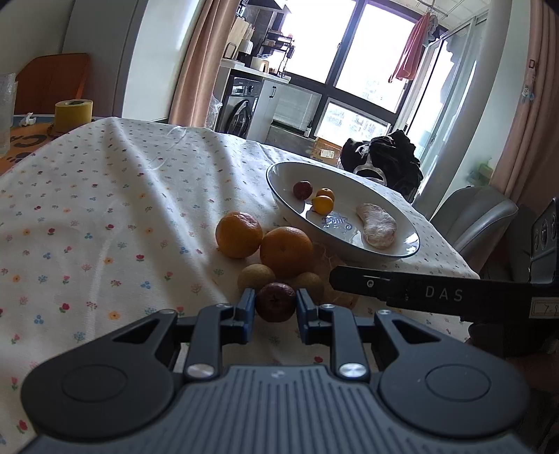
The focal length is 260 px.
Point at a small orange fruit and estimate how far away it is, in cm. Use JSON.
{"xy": [237, 231], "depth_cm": 20.4}
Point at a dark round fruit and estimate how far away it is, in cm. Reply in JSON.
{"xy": [274, 306], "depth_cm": 13.2}
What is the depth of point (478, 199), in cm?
96.4
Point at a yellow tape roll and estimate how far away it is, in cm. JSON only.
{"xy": [72, 114], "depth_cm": 32.0}
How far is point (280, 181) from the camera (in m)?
0.32
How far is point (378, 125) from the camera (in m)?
2.56
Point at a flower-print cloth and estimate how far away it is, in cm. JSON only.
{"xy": [109, 216], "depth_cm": 20.0}
